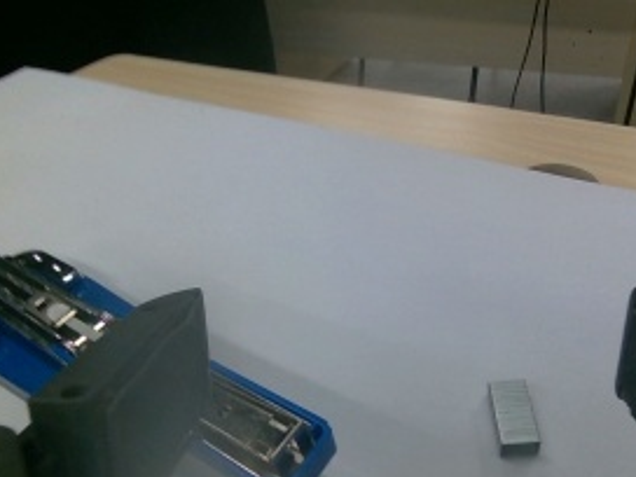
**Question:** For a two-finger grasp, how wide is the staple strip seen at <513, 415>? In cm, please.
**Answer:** It's about 1.4 cm across.

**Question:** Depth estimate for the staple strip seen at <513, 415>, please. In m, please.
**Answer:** Estimated at 0.168 m.

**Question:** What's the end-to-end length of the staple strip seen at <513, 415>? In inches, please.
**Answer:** Roughly 1.0 in at its longest.

